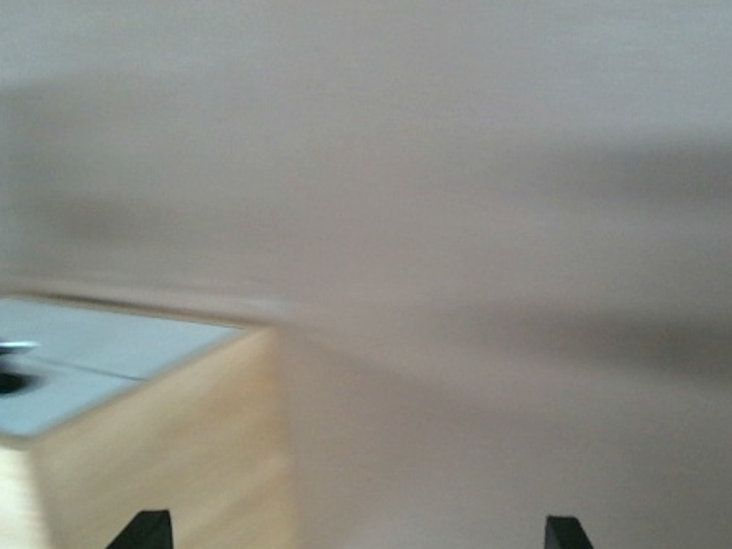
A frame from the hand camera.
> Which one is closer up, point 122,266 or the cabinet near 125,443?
cabinet near 125,443
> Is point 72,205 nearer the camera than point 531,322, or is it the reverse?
point 531,322
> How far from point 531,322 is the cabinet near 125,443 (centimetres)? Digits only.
26.6
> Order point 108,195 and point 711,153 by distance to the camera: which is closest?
point 711,153
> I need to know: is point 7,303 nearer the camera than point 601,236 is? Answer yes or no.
No
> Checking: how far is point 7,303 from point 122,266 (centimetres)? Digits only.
15.3
